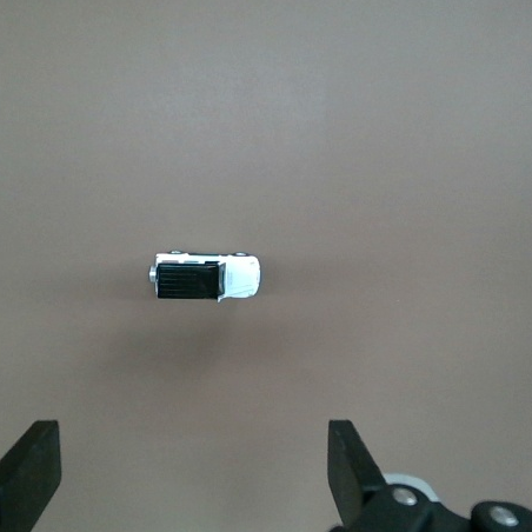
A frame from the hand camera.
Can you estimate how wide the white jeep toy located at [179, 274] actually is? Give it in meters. 0.052 meters
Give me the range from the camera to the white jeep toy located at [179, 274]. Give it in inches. 20.6 inches
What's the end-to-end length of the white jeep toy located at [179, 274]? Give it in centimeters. 13.0 centimeters
